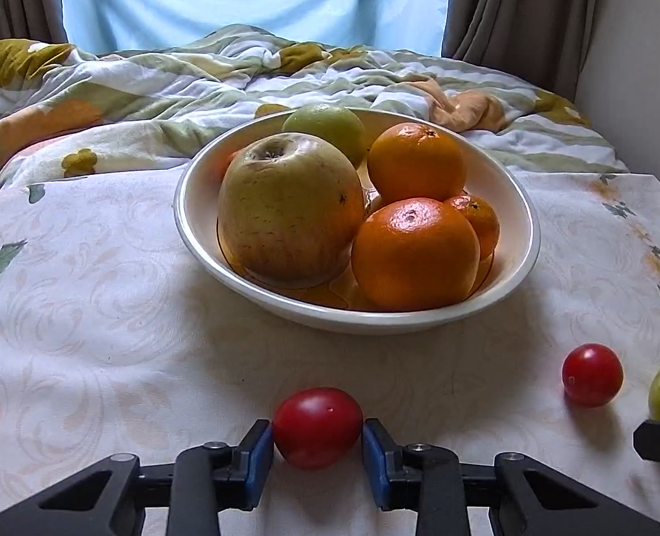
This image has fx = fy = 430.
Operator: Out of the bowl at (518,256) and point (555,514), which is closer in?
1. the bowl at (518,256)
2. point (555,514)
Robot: 2
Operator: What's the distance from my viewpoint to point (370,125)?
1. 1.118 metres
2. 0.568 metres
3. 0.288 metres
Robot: 3
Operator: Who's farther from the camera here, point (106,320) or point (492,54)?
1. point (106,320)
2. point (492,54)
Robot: 2
